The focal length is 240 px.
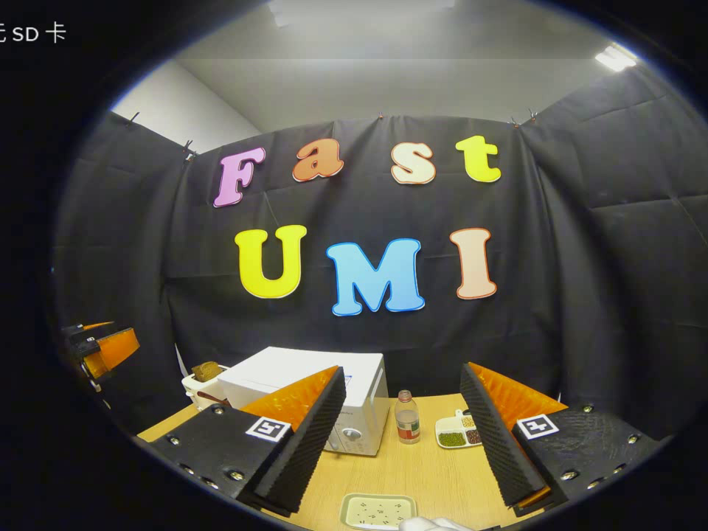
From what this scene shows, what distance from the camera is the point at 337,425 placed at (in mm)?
409

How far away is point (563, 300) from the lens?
576 millimetres

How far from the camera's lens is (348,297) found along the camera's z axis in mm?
881

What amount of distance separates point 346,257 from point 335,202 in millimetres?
255

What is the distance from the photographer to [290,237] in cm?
91.9

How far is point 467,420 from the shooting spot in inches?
19.32

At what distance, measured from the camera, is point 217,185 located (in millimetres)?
961

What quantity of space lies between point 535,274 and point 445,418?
69.2cm

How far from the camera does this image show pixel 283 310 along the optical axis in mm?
912

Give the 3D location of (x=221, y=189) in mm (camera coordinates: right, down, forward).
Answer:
(-659, -404, 958)

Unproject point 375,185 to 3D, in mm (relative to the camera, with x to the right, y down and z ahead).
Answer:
(76, -361, 890)

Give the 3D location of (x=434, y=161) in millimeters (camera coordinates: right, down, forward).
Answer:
(314, -498, 861)

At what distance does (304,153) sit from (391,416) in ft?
3.957

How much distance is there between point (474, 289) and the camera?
80.0cm

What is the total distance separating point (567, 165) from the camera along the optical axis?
518 mm

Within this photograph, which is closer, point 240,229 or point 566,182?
point 566,182

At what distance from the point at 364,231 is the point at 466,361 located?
70.8 centimetres

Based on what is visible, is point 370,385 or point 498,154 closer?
point 370,385

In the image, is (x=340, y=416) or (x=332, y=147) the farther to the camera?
(x=332, y=147)

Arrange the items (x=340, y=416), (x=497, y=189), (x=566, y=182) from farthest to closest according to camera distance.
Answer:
1. (x=497, y=189)
2. (x=566, y=182)
3. (x=340, y=416)

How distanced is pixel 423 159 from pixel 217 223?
3.191 ft

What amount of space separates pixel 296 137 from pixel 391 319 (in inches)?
40.19

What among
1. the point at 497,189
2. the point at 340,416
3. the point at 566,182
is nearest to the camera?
the point at 340,416
